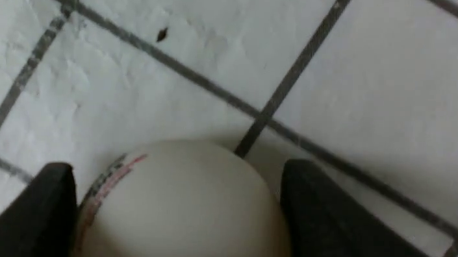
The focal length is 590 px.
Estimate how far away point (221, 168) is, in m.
0.099
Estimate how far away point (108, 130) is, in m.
0.126
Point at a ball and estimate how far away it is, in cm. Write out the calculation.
Location: (180, 216)
Endpoints: (80, 208), (279, 208)
Size in pixels = 279 - 80 = 199 px
Actual size: about 3.4 cm
Distance from the camera = focal length * actual size / size in pixels = 590 * 3.4 / 199 = 10.1 cm
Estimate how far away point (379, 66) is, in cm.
12.0
